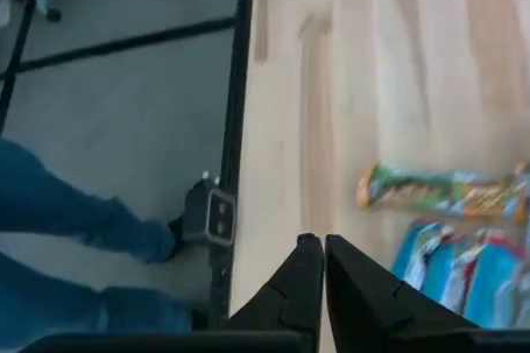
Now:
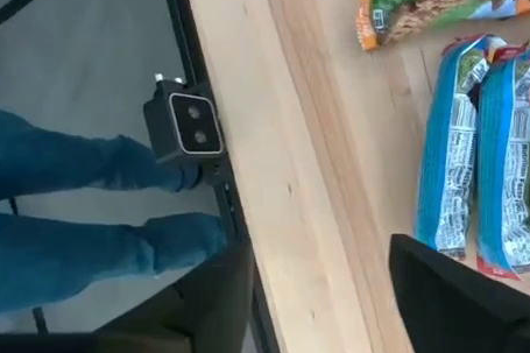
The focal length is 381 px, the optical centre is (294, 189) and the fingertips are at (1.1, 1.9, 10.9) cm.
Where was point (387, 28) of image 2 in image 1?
[377, 196]
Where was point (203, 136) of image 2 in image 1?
[222, 228]
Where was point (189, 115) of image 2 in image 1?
[218, 211]
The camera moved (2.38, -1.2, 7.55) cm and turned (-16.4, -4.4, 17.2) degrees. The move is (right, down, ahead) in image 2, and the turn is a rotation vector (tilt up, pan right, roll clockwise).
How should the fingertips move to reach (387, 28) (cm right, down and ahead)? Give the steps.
Match in image 1: (377, 196)
Lens distortion: small
Corrected for the turn = (377, 196) rotated by (16.4, 4.4, -17.2) degrees = (394, 53)
Parallax in y = 53 - 28 = 25 px
Pixels from centre = 53 - 189 = -136 px
Depth = (focal length · move down - pixels from centre · move ahead) / parallax = (381 · (-1.2) - (-136) · 7.55) / 25 = (-457.2 - (-1026.8)) / 25 = 569.6 / 25 = 22.8 cm
Right of the camera = (x - centre x) · depth / focal length = (387 - 294) · 22.8 / 381 = 5.6 cm
Down from the camera = (y - centre y) · depth / focal length = (28 - 189) · 22.8 / 381 = -9.6 cm
Offset = (right, down, depth) - fingertips = (5.6, -9.6, 22.8) - (1.1, 1.9, 10.9) = (4.5, -11.5, 11.9) cm
Between the fingers? no
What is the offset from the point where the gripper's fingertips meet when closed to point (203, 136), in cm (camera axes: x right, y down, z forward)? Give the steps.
Match in image 1: (222, 228)
Lens distortion: small
Corrected for the turn = (222, 228) rotated by (16.4, 4.4, -17.2) degrees = (250, 135)
Parallax in x = 250 - 203 = 47 px
Pixels from centre = 250 - 294 = -44 px
Depth = (focal length · move right - pixels from centre · move ahead) / parallax = (381 · 2.38 - (-44) · 7.55) / 47 = (906.78 - (-332.2)) / 47 = 1238.98 / 47 = 26.4 cm
Right of the camera = (x - centre x) · depth / focal length = (203 - 294) · 26.4 / 381 = -6.3 cm
Down from the camera = (y - centre y) · depth / focal length = (136 - 189) · 26.4 / 381 = -3.7 cm
Offset = (right, down, depth) - fingertips = (-6.3, -3.7, 26.4) - (1.1, 1.9, 10.9) = (-7.4, -5.6, 15.5) cm
Between the fingers? no
